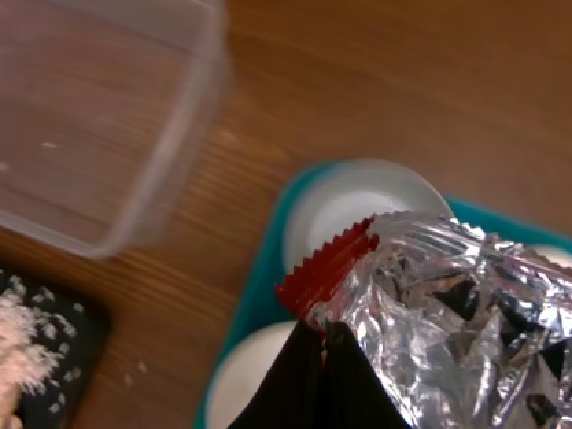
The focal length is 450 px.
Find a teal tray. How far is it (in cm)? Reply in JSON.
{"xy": [259, 313], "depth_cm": 33.9}
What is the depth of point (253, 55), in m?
0.381
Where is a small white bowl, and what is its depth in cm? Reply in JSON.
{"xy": [369, 187], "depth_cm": 35.4}
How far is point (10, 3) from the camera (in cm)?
38.9
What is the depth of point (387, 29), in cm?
38.5
